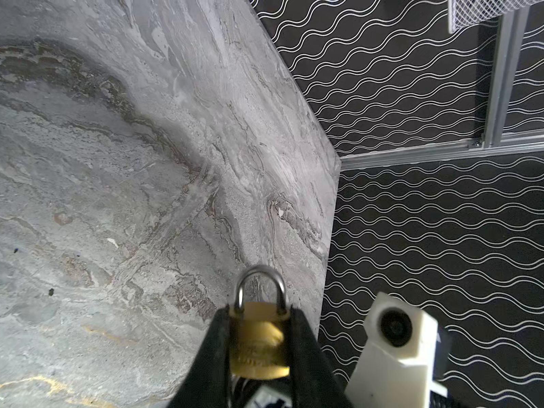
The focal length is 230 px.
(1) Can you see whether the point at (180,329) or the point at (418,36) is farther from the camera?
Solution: I think the point at (418,36).
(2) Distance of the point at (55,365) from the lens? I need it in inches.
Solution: I'd estimate 8.3 inches.
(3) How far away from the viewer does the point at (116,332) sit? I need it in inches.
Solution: It's 9.9 inches away.
